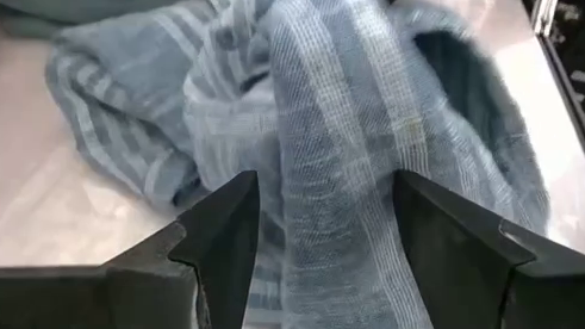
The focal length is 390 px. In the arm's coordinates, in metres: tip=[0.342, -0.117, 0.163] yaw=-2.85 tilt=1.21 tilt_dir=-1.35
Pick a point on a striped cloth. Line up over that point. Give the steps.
Striped cloth: at (347, 143)
Spot straight below the gripper: (326, 191)
Offset right in the image ≈ 0.004 m
Offset up in the image ≈ 0.009 m
Image right, in the arm's axes = (cos(yaw), sin(yaw)) = (cos(-2.85), sin(-2.85)) = (-0.958, -0.287)
Image up, in the arm's axes = (-sin(yaw), cos(yaw)) = (0.287, -0.958)
Move = offset right × image right + offset up × image up = 0.004 × (-0.958, -0.287) + 0.009 × (0.287, -0.958) = (-0.001, -0.010) m
Goal = tip + move = (0.342, -0.117) + (-0.001, -0.010) = (0.341, -0.127) m
Distance to move = √((-0.001)² + (-0.010)²) = 0.010 m
Lined up already (within 0.02 m)? 0.010 < 0.02, so yes
